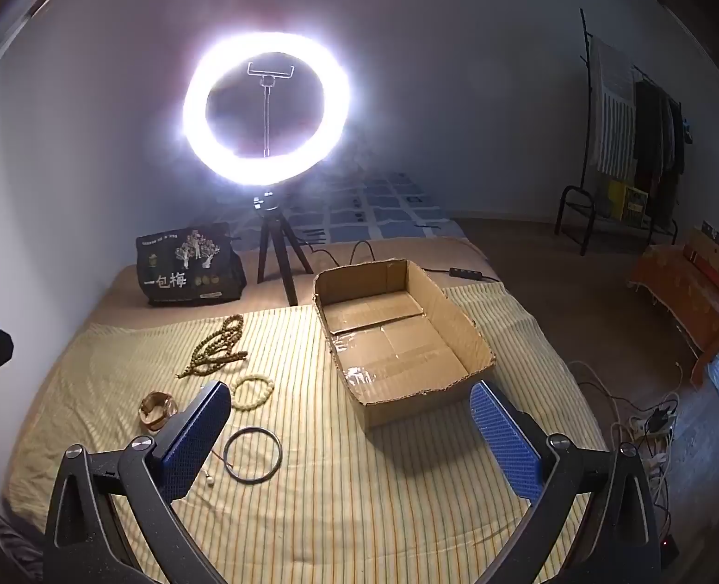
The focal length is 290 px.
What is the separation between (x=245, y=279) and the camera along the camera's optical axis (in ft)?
1.86

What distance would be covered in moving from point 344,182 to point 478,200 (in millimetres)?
1047

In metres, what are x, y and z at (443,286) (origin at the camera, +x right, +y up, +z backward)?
(0.160, 0.011, -0.527)

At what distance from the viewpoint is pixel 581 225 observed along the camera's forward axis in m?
1.67

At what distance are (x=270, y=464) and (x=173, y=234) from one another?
1.499 ft

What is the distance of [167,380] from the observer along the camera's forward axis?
1.122 ft

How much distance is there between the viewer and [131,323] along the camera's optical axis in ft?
1.48

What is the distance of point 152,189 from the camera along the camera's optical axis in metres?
0.75

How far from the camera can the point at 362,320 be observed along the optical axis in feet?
1.45

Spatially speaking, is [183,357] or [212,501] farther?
[183,357]

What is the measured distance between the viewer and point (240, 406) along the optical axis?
12.28 inches

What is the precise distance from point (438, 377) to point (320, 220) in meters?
0.70

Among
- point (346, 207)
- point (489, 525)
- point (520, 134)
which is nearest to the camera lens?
point (489, 525)

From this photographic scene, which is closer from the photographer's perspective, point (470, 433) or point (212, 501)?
point (212, 501)

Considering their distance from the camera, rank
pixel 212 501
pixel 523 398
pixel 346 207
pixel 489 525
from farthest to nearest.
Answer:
pixel 346 207, pixel 523 398, pixel 212 501, pixel 489 525

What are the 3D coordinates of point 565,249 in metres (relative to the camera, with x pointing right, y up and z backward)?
(1.295, 0.275, -1.438)

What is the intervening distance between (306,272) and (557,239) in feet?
5.80

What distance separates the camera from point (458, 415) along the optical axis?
0.30 m

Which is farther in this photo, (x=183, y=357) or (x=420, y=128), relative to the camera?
(x=420, y=128)

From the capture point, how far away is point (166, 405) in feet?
0.95

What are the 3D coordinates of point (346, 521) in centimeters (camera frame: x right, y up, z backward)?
(-1.0, -21.6, -20.5)

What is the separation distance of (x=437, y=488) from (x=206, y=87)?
0.60 meters

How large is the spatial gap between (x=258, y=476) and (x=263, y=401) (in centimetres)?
10.1
